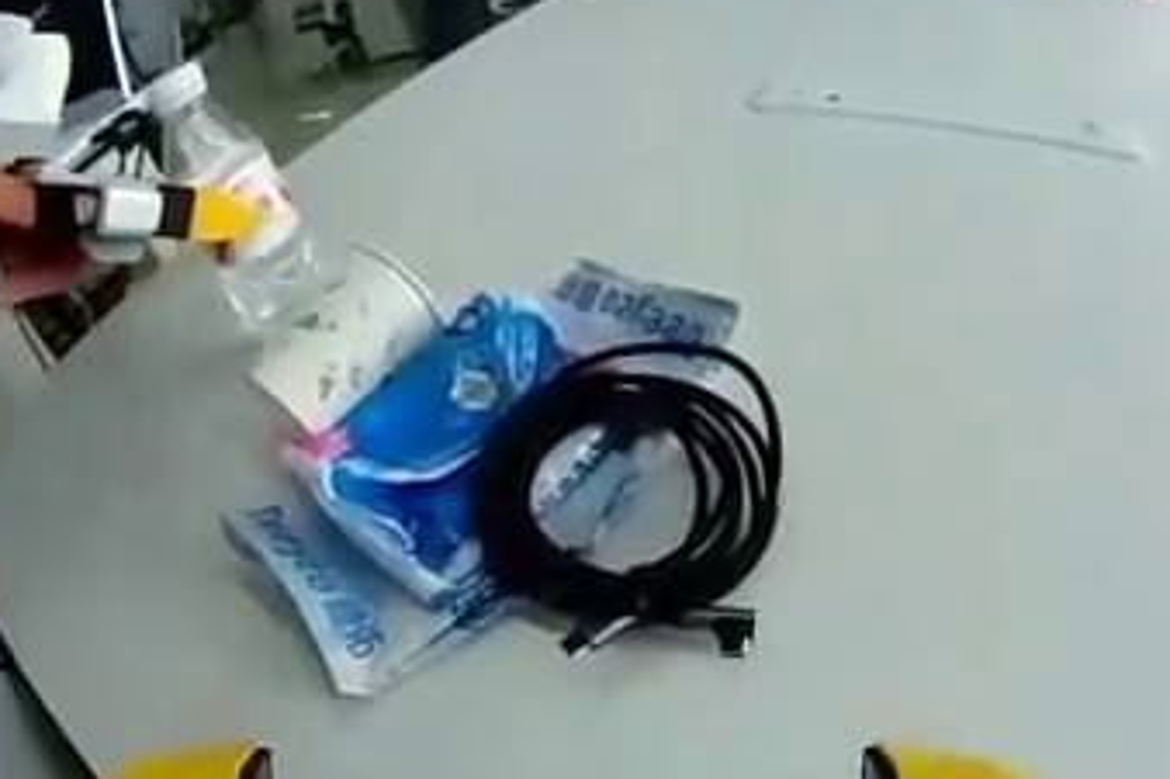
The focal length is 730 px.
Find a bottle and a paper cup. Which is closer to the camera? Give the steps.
Bottle: at (278, 268), depth ≈ 38.7 cm
Paper cup: at (379, 313), depth ≈ 31.5 cm
Comparison: 31.5 < 38.7
Closer: paper cup
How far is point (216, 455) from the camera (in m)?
0.360
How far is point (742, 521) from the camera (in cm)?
23.9
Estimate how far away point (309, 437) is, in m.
0.310
